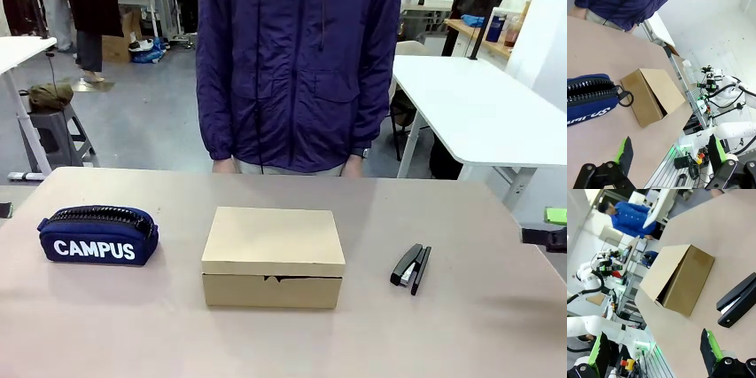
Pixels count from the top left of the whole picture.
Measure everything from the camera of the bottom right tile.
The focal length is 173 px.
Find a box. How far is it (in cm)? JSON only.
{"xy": [677, 278], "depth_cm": 44.5}
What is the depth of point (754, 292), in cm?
26.7
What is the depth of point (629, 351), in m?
0.969
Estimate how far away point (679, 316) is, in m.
0.535
